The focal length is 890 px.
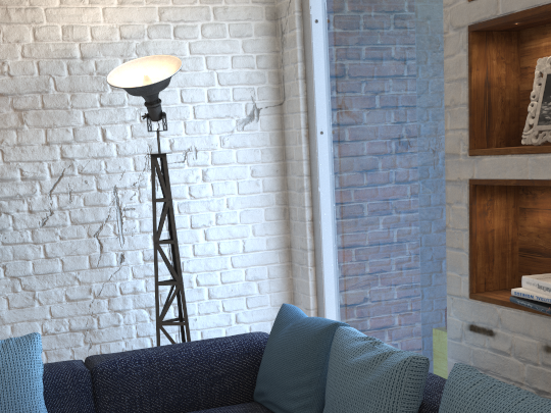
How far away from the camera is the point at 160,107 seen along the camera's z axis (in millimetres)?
4057

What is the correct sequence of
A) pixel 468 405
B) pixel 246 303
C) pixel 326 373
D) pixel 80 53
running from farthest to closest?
pixel 246 303
pixel 80 53
pixel 326 373
pixel 468 405

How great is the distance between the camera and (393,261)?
387 centimetres

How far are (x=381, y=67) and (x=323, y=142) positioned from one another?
63cm

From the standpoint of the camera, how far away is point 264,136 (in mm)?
4643

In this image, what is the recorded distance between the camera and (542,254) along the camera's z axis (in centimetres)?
276

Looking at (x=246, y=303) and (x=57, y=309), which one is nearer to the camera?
(x=57, y=309)

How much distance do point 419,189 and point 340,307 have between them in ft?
3.25

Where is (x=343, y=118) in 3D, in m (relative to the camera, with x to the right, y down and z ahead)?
(0.31, -0.39, 4.24)

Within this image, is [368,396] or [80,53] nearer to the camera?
[368,396]

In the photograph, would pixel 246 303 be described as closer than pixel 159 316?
No

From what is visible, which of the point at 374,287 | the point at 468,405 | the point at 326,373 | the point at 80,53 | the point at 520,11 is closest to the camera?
the point at 468,405

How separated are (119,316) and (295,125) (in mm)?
1274

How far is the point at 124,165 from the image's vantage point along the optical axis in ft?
14.4

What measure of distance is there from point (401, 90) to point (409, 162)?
0.29 metres

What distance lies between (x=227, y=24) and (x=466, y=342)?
2.30m

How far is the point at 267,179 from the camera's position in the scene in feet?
15.3

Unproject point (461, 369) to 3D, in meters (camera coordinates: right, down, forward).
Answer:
(0.49, 0.42, 2.31)

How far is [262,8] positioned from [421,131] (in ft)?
4.50

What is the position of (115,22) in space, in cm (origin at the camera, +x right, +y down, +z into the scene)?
(-74, -83, 437)

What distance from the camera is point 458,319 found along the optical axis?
2.90m

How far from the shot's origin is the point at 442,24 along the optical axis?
3426 mm

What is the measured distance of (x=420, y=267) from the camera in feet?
12.0
